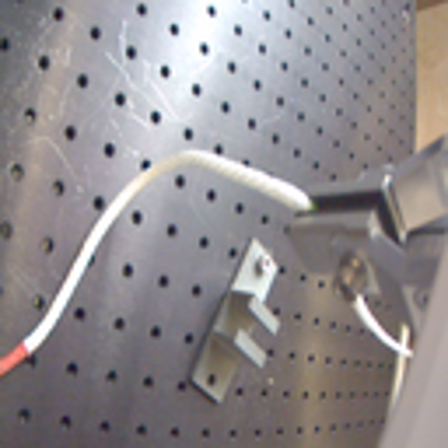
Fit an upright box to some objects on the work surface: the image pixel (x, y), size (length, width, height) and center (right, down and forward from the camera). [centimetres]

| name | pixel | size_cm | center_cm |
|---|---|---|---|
| silver metal bracket | [229, 341] | [8.9, 3.3, 2.9] | [1.5, 5.3, 25.0] |

